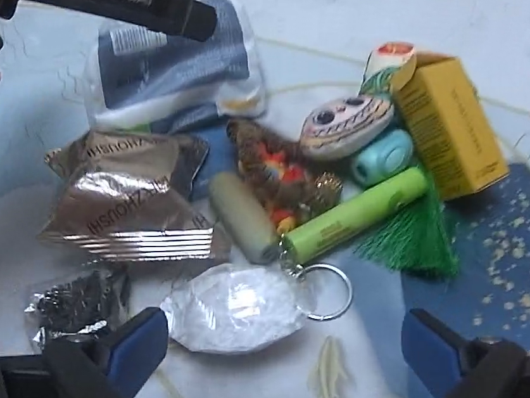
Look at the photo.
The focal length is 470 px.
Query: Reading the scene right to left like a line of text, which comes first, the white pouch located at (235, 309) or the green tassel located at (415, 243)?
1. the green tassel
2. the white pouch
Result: 1. the green tassel
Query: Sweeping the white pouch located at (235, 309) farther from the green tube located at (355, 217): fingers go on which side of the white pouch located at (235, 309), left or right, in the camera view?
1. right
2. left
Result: 1. right
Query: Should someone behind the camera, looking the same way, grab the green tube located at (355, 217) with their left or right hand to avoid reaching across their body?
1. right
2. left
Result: 1. right
